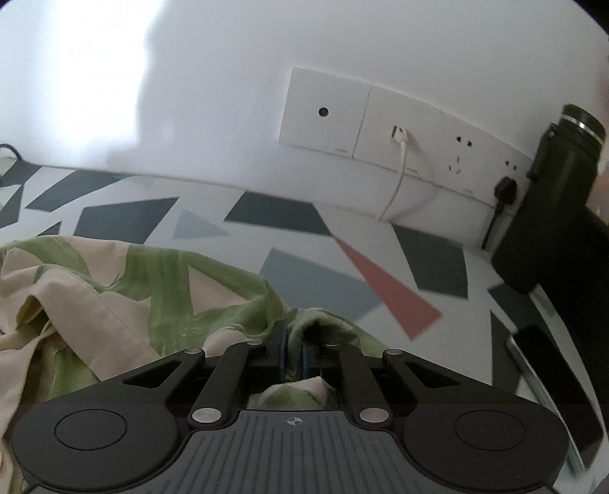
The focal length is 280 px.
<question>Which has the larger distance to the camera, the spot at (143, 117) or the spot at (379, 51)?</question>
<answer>spot at (143, 117)</answer>
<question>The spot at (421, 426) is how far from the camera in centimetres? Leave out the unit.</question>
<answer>5</answer>
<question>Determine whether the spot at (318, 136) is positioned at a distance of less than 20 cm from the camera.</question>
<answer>no</answer>
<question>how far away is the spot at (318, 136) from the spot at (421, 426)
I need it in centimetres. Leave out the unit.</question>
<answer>31</answer>
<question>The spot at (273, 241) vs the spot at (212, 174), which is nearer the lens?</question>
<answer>spot at (273, 241)</answer>
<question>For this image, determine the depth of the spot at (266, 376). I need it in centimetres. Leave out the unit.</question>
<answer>9</answer>
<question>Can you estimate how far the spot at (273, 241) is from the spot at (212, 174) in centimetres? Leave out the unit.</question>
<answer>14</answer>
